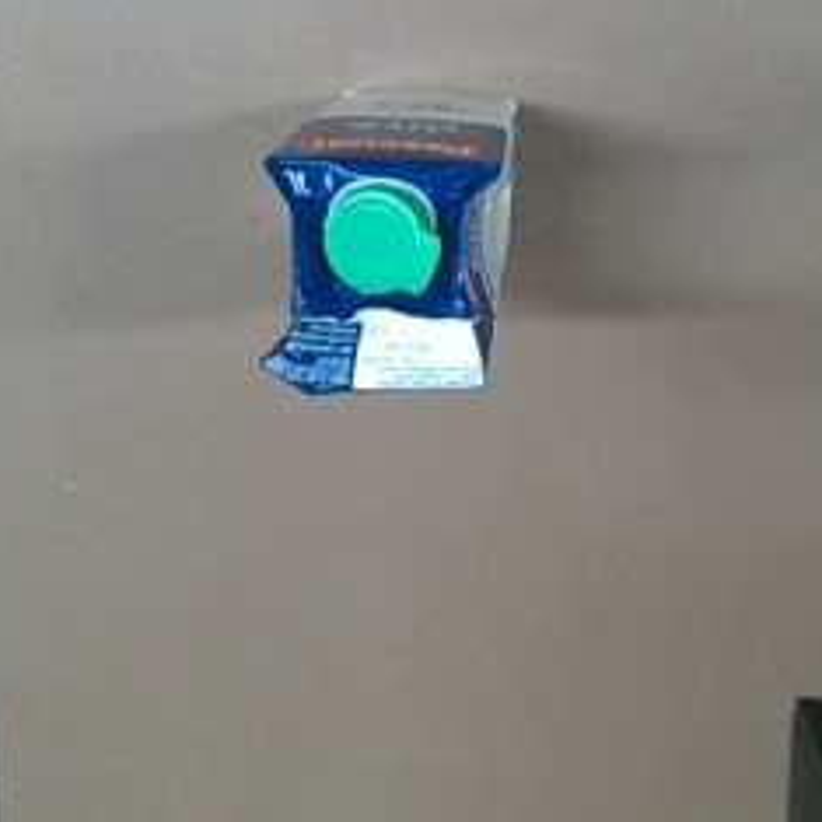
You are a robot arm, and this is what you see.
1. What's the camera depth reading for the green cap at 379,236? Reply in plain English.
The depth of the green cap at 379,236 is 39.5 cm.
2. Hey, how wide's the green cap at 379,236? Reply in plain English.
The true width of the green cap at 379,236 is 3.4 cm.
